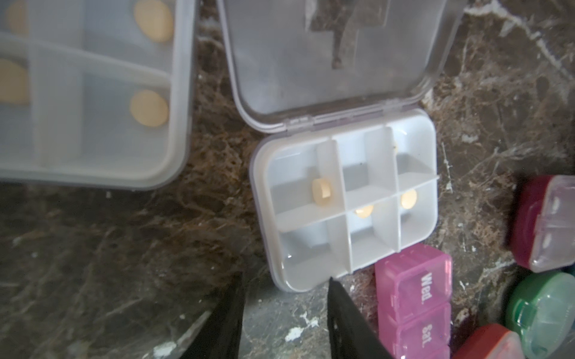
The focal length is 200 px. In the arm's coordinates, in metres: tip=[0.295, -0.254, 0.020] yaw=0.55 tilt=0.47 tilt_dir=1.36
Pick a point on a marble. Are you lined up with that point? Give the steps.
Marble: pixel (118, 263)
Where the gripper would land: (285, 293)
Offset right in the picture ≈ -0.067 m
Offset up in the picture ≈ 0.021 m
Picture right, in the arm's axes = (cos(yaw), sin(yaw)) = (cos(0.55), sin(0.55)) = (0.853, 0.523)
Picture up, in the arm's axes = (-sin(yaw), cos(yaw)) = (-0.523, 0.853)
Move = offset right × picture right + offset up × picture up = -0.067 × (0.853, 0.523) + 0.021 × (-0.523, 0.853) = (-0.068, -0.017) m
Target = tip + move = (0.295, -0.254) + (-0.068, -0.017) = (0.227, -0.271) m
Length of the move = √((-0.068)² + (-0.017)²) = 0.070 m
Lined up (within 0.02 m)? 0.070 ≥ 0.02, so no
